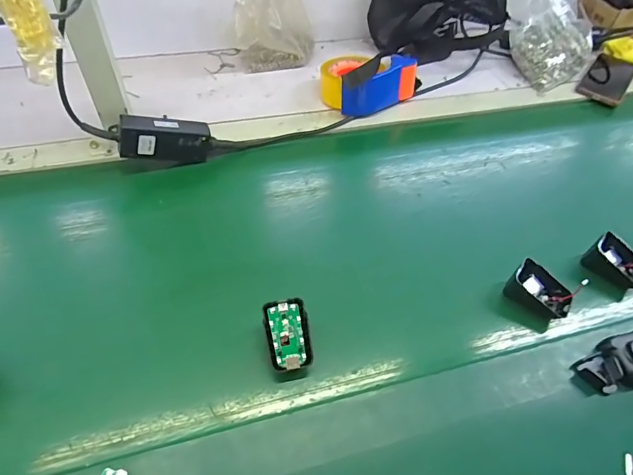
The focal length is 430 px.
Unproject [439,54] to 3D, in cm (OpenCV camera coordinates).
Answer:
(24.0, -35.6, 83.7)

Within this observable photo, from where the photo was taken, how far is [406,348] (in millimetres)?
957

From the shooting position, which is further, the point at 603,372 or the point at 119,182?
the point at 119,182

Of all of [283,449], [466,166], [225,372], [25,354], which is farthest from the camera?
[225,372]

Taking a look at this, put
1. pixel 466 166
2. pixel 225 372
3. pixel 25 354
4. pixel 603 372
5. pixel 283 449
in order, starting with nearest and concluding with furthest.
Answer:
1. pixel 283 449
2. pixel 603 372
3. pixel 25 354
4. pixel 466 166
5. pixel 225 372

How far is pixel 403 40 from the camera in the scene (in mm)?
838

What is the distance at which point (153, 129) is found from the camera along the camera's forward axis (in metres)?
0.556

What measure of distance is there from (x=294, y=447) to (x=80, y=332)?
38.9 cm

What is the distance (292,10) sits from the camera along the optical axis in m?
0.747

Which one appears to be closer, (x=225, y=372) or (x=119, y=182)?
(x=119, y=182)

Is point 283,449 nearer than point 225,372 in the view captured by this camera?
Yes

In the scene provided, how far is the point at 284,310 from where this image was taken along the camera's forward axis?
1.437 ft

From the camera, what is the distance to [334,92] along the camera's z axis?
0.711m

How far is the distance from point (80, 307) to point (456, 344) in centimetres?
69.8

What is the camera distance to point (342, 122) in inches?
27.40

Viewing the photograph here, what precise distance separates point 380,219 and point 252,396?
1.784ft

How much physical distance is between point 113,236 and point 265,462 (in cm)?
41.1

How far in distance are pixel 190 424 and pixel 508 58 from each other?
2.790ft

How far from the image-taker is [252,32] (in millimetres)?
710

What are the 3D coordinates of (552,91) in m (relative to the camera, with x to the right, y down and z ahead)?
(0.445, -0.275, 0.810)

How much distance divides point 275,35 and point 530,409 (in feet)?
2.163

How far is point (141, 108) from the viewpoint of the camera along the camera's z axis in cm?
70.5

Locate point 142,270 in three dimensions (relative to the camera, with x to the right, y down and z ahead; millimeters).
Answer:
(-267, 50, 659)
